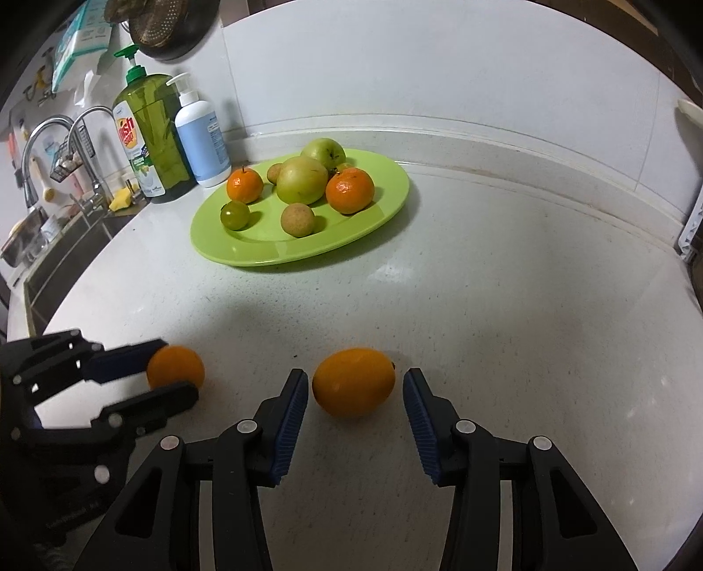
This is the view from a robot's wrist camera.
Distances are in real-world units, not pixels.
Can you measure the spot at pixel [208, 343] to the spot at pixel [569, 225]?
~13.6 in
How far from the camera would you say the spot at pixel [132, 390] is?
~5.5 in
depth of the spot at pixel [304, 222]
~7.9 in
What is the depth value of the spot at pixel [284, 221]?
~8.0 in
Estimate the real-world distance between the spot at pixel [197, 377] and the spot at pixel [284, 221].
~5.3 in
